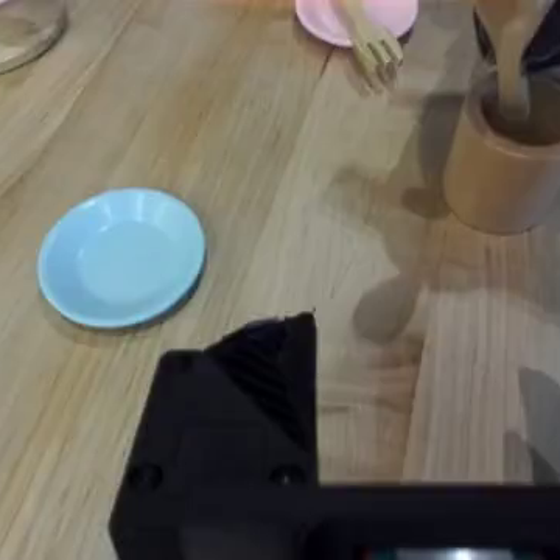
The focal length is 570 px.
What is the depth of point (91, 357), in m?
0.26
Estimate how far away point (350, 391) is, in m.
0.25
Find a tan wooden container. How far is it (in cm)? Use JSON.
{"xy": [509, 148], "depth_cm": 24.7}
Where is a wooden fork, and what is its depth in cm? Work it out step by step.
Position in the image: (372, 49)
Endpoints: (351, 48), (387, 29)
Size in pixels = √((387 - 351)² + (48 - 29)²) = 41 px
True size ≈ 2.5 cm
Depth = focal length × true size / size in pixels = 570 × 2.5 / 41 = 34.8 cm
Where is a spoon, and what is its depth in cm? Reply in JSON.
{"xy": [504, 70], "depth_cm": 22.5}
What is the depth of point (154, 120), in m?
0.34
